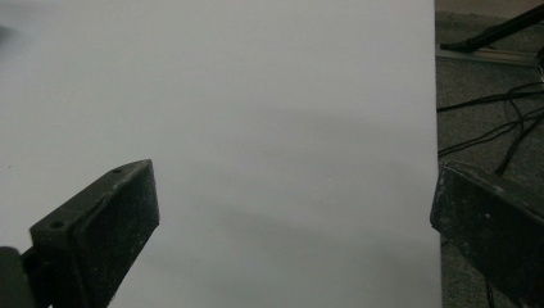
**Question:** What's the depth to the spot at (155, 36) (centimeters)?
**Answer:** 21.8

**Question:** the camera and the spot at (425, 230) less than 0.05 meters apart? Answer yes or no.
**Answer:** No

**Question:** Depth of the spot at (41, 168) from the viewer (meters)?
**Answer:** 0.156

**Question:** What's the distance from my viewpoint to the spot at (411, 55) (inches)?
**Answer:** 6.9

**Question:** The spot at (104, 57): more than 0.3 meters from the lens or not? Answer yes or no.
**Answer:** No

